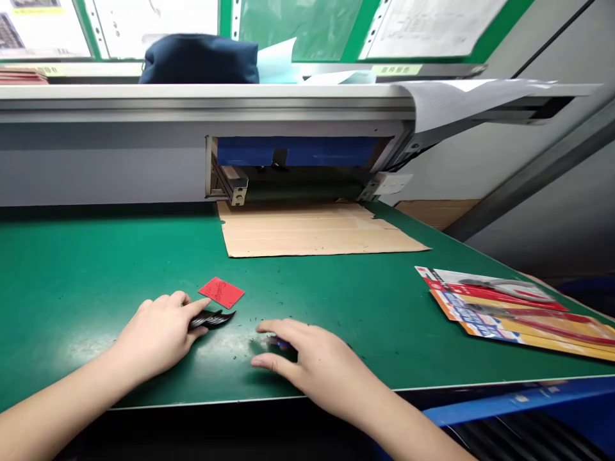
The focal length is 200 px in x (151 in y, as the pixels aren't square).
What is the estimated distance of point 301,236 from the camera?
0.589 metres

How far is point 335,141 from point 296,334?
678 mm

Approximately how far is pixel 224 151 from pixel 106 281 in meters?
0.565

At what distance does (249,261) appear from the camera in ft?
1.486

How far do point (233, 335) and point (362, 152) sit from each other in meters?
0.757

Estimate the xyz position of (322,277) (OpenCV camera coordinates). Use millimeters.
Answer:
(26, 130, 485)

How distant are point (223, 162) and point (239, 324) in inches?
23.00

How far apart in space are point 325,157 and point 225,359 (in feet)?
2.409

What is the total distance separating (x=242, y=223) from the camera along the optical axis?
579mm

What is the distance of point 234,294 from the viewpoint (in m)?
0.363

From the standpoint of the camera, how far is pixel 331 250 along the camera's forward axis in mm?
573

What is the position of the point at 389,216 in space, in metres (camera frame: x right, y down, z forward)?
(0.231, -0.062, 0.827)

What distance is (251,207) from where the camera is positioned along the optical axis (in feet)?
2.202

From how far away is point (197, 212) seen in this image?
23.20 inches

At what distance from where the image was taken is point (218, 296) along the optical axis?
1.140 feet

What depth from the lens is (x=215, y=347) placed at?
0.911 feet

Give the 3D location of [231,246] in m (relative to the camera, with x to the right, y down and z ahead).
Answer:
(-0.171, 0.053, 0.475)
